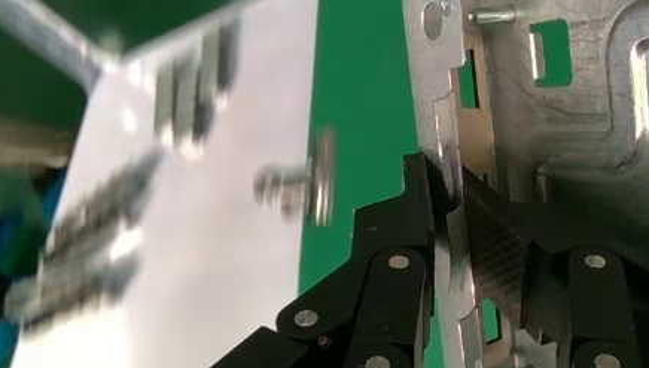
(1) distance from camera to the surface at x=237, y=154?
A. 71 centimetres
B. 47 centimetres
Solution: A
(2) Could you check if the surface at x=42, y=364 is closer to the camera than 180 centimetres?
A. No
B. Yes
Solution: B
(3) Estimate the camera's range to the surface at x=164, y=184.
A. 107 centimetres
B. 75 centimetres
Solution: B
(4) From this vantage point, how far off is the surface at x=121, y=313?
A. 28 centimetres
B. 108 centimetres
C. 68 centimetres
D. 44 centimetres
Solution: C
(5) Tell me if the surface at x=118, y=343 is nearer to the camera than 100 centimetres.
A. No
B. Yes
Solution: B
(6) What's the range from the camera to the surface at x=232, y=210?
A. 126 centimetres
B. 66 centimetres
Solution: B
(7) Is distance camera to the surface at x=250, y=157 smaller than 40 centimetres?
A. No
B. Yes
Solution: A
